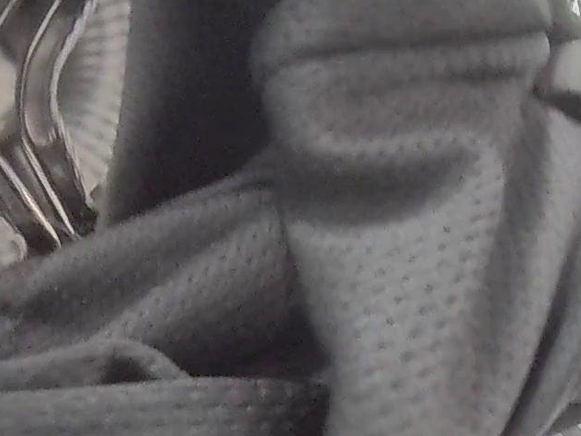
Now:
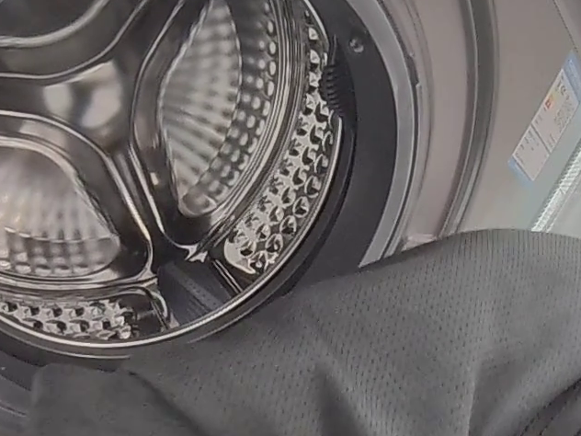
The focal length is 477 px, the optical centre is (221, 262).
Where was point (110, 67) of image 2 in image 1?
out of view
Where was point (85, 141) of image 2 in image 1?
out of view
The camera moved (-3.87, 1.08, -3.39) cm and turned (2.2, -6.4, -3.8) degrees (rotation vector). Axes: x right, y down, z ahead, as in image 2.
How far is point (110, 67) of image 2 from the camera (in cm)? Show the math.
Same point in image 1: out of view, so can't triangulate
Depth by eye ≈ 46.1 cm
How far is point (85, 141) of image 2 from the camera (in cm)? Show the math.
Same point in image 1: out of view, so can't triangulate
Depth by eye ≈ 49.8 cm
